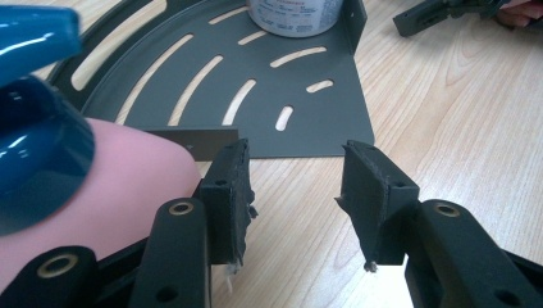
[INFO] the can at (295,17) distance from viewpoint: 237 mm
[INFO] the tray at (307,122) depth estimate: 214 mm
[INFO] camera range to the spot at pixel (346,37): 259 mm
